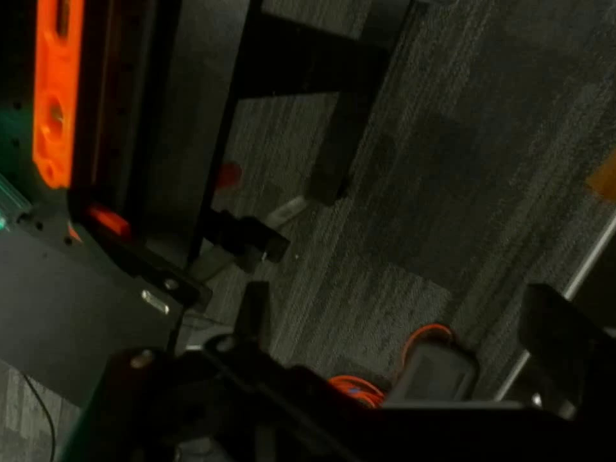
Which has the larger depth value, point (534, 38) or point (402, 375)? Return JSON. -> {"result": "point (402, 375)"}
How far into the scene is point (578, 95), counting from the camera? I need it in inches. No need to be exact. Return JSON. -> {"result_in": 35}
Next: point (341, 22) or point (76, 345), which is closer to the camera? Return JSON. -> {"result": "point (76, 345)"}
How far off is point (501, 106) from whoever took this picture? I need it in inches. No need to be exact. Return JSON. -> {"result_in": 37}
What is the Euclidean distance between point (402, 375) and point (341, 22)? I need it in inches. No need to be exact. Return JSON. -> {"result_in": 32}
